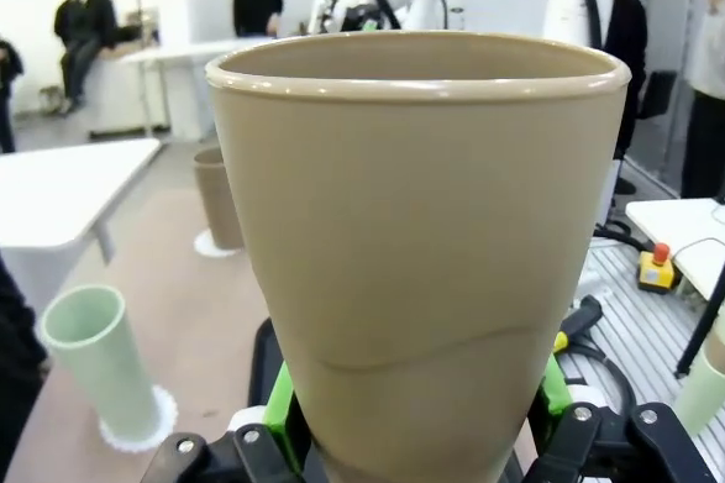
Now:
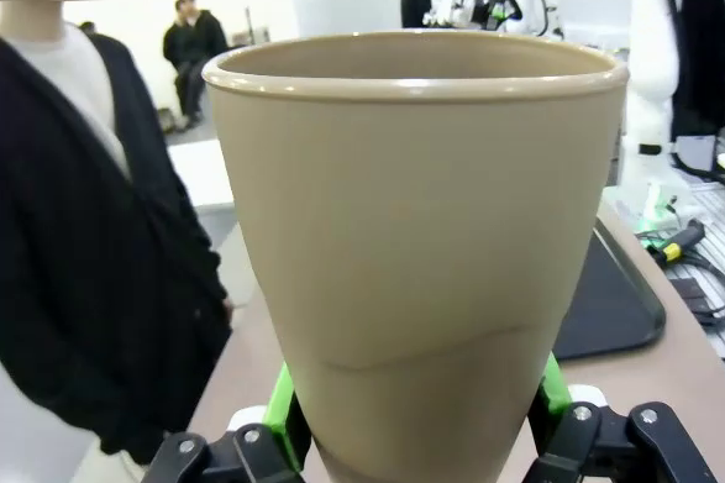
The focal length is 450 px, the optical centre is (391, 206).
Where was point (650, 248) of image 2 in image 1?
hidden
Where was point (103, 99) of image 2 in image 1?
out of view
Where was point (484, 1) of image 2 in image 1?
[359, 12]
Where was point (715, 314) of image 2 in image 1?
hidden
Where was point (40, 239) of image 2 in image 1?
out of view
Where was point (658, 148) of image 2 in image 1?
hidden
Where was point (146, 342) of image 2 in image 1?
out of view
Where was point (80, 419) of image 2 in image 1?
out of view
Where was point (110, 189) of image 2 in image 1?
out of view
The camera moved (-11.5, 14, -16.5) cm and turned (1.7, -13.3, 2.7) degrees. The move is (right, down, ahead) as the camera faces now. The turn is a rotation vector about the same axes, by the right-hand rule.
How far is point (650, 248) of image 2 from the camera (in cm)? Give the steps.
Same point in image 1: hidden, so can't triangulate
Depth by eye ≈ 79.0 cm
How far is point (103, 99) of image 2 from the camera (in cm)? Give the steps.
Same point in image 1: out of view, so can't triangulate
Depth by eye ≈ 52.9 cm
